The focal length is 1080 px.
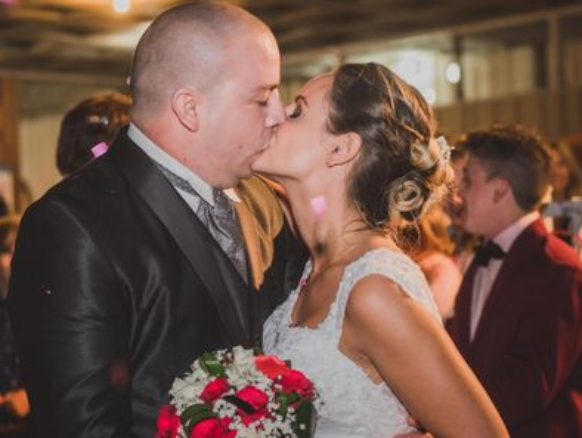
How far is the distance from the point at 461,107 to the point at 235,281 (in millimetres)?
9901

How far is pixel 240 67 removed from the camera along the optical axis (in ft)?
7.03

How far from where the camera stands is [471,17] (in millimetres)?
11427

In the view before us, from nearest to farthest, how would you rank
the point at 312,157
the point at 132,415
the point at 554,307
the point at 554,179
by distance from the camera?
the point at 132,415 → the point at 312,157 → the point at 554,307 → the point at 554,179

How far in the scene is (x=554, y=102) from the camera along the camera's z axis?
1104 cm

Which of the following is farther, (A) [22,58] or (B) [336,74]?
(A) [22,58]

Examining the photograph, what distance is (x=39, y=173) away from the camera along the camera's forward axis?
15117 mm

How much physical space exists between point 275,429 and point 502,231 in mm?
1753

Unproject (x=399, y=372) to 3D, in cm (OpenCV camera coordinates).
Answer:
(21, 30, 211)

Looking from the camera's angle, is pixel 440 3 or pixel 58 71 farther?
pixel 58 71

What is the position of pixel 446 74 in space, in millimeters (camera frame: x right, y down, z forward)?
(1708, -1581, 12010)

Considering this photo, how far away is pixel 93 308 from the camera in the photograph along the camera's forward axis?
6.26 feet

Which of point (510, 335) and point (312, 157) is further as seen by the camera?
point (510, 335)

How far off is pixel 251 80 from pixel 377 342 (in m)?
0.58

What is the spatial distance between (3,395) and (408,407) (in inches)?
106

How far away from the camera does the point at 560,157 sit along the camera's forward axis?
17.1 ft

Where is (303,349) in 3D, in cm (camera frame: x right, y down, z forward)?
(3, 27, 227)

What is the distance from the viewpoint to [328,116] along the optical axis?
2.40m

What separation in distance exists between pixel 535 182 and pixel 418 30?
882 cm

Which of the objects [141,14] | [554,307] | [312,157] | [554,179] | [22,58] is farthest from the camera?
[22,58]

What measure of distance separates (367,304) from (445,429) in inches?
11.3

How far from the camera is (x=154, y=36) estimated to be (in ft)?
7.08

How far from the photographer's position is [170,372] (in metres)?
2.03
